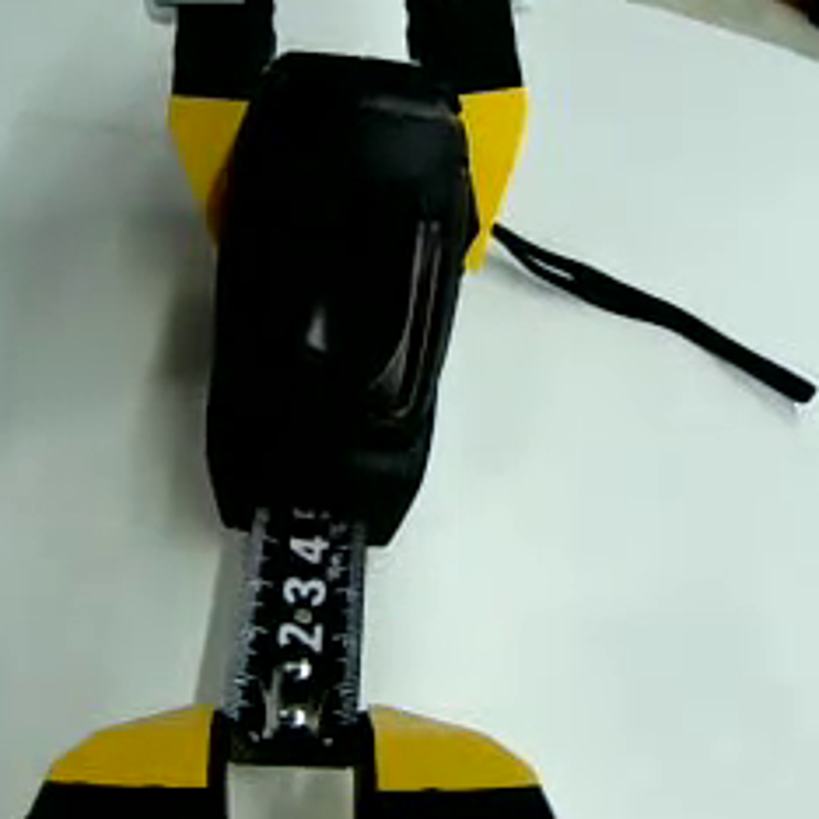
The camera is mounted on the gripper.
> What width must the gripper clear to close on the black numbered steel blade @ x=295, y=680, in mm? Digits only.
21
